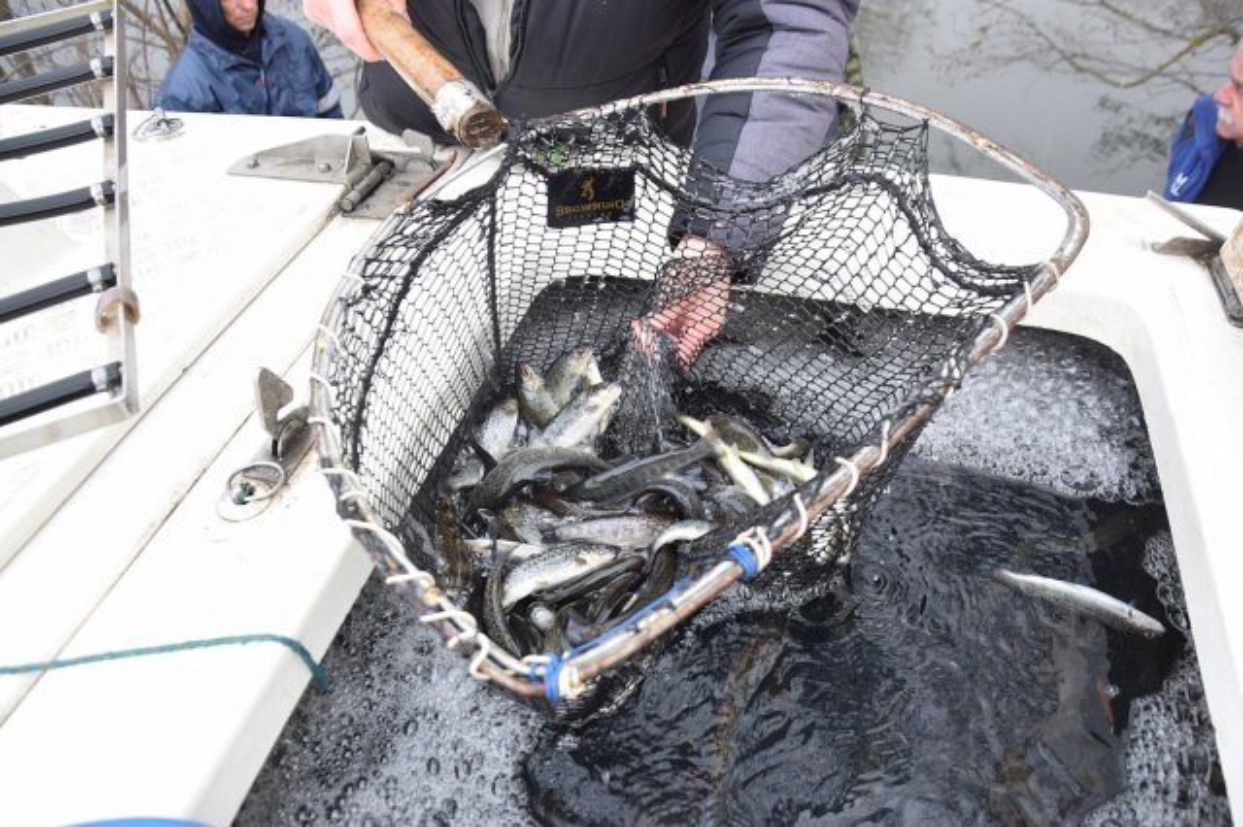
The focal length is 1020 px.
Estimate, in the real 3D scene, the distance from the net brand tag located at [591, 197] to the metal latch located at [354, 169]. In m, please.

About 0.273 m.

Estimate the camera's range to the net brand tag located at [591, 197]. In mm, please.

Approximately 818 mm.

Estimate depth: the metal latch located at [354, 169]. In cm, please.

I'd estimate 95.9 cm.

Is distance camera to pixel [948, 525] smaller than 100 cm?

yes

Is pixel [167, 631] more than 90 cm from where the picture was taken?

no

